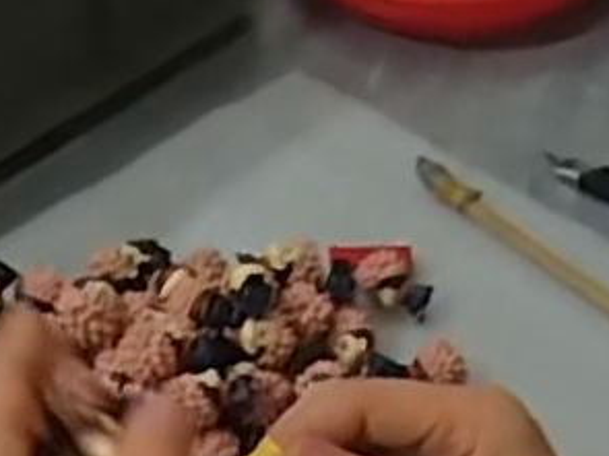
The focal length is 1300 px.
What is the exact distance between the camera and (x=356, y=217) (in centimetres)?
53.6

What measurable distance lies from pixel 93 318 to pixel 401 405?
13.4 centimetres

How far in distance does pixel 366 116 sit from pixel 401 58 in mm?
59

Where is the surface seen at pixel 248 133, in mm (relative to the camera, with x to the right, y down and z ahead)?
(-25, -42, 579)

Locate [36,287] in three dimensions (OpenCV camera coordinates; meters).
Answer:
(-0.102, 0.023, 0.494)

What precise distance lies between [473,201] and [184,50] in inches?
6.53

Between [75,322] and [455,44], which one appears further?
[455,44]

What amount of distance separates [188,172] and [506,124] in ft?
0.473

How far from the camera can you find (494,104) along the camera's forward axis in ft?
1.961

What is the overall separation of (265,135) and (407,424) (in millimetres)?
264

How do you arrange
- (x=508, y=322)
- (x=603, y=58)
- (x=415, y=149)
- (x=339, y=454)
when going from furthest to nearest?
(x=603, y=58) > (x=415, y=149) > (x=508, y=322) > (x=339, y=454)

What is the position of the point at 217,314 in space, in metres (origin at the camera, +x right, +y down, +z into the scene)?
(-0.030, 0.030, 0.445)

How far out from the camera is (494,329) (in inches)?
19.45

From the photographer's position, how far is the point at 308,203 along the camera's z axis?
0.541 metres

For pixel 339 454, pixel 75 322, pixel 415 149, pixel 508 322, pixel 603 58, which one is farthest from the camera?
pixel 603 58

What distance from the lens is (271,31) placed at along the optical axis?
648 millimetres

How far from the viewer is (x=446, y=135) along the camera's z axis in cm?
57.2

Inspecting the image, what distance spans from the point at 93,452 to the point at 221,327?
15.2 cm

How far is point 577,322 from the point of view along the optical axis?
494mm

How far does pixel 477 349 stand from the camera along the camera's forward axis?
1.616 ft

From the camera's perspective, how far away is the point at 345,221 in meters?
0.538

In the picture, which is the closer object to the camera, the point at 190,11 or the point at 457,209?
the point at 457,209

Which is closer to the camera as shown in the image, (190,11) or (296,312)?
(296,312)
